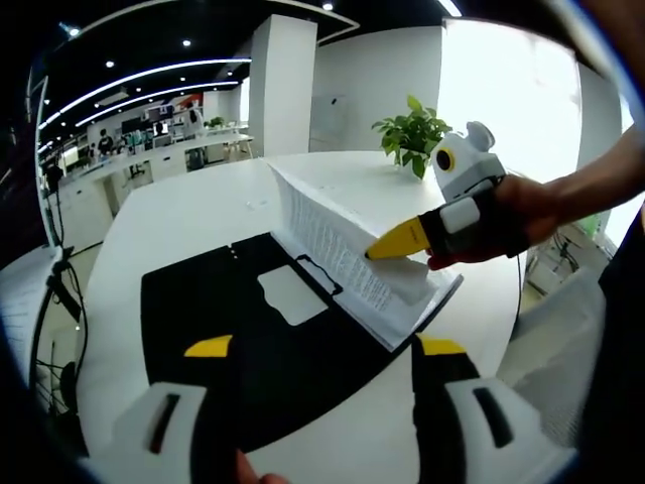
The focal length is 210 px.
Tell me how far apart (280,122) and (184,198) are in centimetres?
244.2

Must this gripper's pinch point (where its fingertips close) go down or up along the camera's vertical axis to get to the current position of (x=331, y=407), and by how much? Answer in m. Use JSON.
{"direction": "down", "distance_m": 0.102}

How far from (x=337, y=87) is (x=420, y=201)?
3.139m

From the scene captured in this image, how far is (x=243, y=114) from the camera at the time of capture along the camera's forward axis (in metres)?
5.404

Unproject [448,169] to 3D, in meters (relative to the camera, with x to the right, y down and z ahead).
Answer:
(0.132, -0.077, 0.190)

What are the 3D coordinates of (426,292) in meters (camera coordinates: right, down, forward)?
(0.101, 0.050, 0.190)

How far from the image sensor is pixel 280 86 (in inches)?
86.19

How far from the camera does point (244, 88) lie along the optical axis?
16.555 ft

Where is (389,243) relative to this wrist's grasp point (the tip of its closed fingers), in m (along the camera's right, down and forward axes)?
(0.046, -0.058, 0.042)

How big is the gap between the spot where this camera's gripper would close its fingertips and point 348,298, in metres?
0.161

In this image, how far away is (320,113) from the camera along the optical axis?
312.9 cm

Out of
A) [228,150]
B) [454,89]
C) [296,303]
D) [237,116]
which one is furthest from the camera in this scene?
[237,116]

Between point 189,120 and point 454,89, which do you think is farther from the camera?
point 189,120

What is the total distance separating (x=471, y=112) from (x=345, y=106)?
1.876 metres

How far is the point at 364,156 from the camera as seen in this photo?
1.225 m

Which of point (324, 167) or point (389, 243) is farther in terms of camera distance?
point (324, 167)

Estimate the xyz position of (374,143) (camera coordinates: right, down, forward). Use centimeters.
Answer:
(68.5, -137.2, 268.5)

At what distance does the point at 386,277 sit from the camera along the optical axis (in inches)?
7.32

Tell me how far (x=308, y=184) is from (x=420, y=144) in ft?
1.649

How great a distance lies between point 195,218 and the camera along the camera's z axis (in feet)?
1.478

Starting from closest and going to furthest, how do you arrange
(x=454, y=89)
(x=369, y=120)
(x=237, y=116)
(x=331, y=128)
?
(x=454, y=89) < (x=369, y=120) < (x=331, y=128) < (x=237, y=116)

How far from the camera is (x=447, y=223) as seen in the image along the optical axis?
0.145 meters

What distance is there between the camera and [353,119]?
277.0 cm

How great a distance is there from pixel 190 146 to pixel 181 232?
2060 millimetres

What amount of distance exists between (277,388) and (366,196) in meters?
0.558

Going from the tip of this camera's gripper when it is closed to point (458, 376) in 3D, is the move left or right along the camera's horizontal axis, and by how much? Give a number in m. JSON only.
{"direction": "right", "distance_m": 0.050}

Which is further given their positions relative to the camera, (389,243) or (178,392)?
(389,243)
